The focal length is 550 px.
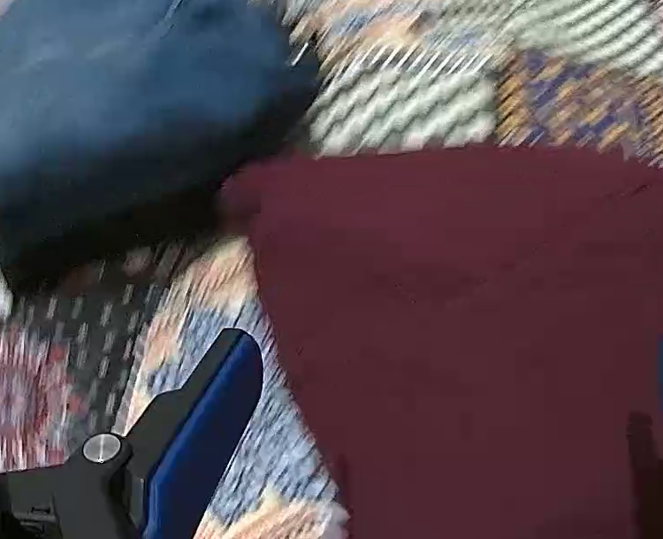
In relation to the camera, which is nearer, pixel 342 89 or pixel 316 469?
pixel 316 469

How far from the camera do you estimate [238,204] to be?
30.1 centimetres

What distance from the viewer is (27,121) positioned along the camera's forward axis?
0.28 metres

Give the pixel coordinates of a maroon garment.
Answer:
[575,310]

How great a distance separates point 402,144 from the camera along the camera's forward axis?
14.82 inches

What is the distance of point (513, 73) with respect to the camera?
0.40 metres

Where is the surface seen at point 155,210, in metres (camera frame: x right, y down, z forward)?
(-0.112, -0.033, 0.327)

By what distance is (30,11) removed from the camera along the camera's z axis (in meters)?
0.35

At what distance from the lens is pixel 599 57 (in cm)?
45.9

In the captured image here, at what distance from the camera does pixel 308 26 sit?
493 millimetres

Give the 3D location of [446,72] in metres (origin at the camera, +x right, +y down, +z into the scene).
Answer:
(0.088, -0.156, 0.401)

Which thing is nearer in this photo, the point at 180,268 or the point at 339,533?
the point at 339,533

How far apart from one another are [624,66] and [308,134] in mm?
323

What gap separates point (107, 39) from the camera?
1.113ft

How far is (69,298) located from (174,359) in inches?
4.15

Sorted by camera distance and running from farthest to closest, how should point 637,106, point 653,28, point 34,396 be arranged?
1. point 653,28
2. point 637,106
3. point 34,396

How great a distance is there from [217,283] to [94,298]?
0.321 feet

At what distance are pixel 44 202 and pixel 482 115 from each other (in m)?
0.31
